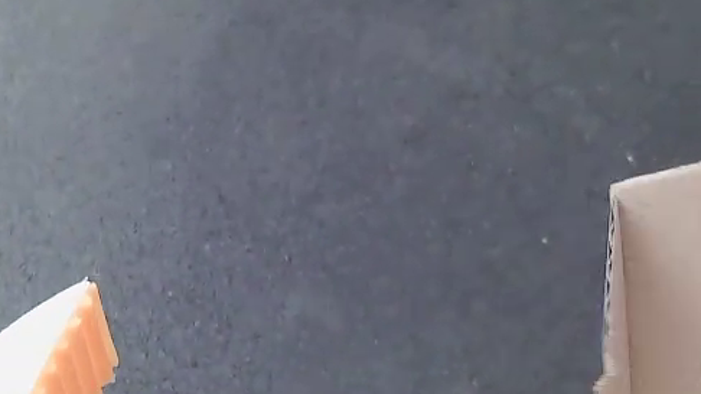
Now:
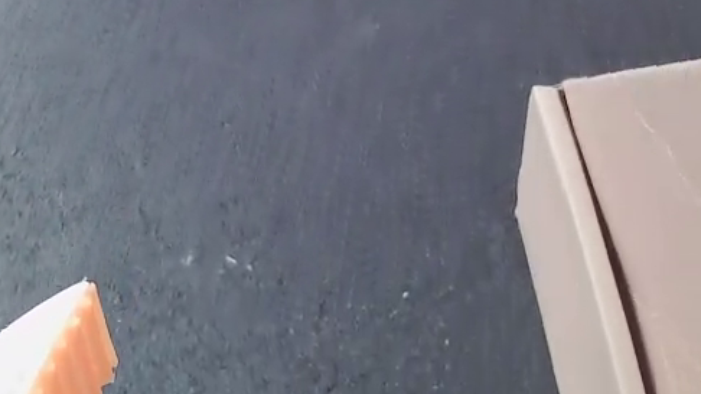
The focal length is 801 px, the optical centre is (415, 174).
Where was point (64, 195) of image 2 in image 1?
out of view
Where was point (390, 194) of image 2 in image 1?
out of view
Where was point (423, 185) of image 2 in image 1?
out of view
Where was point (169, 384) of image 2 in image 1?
out of view
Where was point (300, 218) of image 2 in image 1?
out of view
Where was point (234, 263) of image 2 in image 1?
out of view
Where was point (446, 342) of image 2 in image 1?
out of view
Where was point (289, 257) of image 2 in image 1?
out of view
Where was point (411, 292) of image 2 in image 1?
out of view
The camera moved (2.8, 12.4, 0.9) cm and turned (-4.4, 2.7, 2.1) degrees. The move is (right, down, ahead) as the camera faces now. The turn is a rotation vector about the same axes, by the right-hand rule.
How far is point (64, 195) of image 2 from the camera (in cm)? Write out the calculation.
In image 1: out of view, so can't triangulate
Estimated depth ~ 29.2 cm
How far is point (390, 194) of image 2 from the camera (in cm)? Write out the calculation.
In image 1: out of view, so can't triangulate
Estimated depth ~ 28.6 cm
